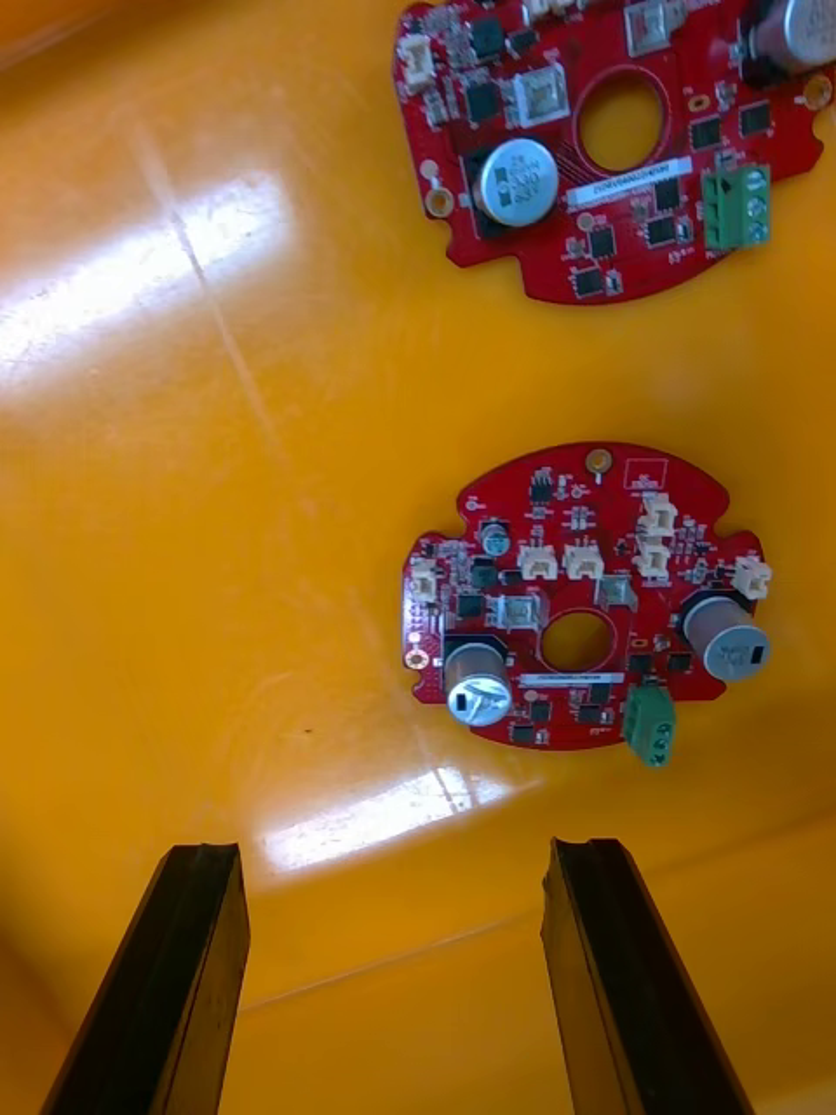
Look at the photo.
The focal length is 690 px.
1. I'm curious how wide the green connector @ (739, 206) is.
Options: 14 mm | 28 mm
14 mm
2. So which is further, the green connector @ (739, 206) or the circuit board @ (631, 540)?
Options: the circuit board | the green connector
the circuit board
